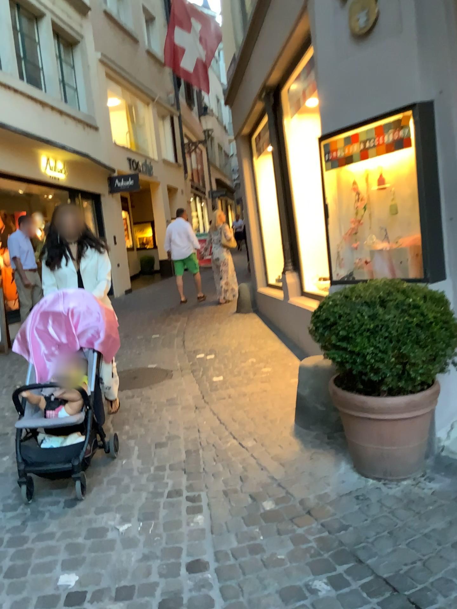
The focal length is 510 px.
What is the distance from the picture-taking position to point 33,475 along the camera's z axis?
2.84 metres

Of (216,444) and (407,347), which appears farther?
(216,444)

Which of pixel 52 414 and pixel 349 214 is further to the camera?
pixel 349 214

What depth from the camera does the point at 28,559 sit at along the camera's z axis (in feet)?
7.26

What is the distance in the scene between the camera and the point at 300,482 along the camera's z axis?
2664 millimetres

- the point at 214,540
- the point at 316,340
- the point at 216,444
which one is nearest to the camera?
the point at 214,540

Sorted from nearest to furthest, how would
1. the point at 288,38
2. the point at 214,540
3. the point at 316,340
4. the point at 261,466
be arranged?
the point at 214,540 < the point at 316,340 < the point at 261,466 < the point at 288,38

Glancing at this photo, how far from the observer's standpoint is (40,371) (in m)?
3.06

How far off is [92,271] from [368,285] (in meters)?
1.92

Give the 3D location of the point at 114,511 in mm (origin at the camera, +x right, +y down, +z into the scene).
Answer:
(-571, 1078, 2549)

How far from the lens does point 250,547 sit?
85.6 inches

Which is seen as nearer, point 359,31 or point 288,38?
point 359,31

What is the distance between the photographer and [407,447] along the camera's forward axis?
2.56m

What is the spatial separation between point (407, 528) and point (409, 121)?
2081mm

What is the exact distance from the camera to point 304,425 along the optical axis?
3320 mm

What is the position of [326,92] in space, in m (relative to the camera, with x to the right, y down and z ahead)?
(0.63, -1.32, 3.25)

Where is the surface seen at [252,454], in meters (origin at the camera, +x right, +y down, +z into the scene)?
(0.15, 0.95, 3.08)

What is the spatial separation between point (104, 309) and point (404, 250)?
1.90m

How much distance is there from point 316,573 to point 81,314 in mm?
1980

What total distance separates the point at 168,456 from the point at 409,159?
89.5 inches

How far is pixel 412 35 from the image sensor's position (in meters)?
2.72

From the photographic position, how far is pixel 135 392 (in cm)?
453

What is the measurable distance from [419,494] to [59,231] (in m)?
2.81
